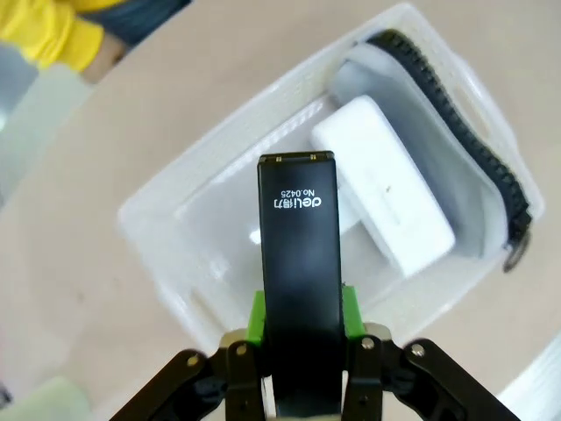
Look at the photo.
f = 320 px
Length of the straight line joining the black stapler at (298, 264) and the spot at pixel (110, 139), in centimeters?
They're about 28.8 centimeters apart.
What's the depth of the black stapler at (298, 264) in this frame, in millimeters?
Approximately 113 millimeters.
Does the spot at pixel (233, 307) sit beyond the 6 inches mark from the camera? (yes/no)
yes
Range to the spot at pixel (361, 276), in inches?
Roughly 11.8 inches from the viewpoint.
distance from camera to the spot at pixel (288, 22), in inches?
It's 11.2 inches away.
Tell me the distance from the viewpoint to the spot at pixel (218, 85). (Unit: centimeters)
It's roughly 29.2 centimeters from the lens.
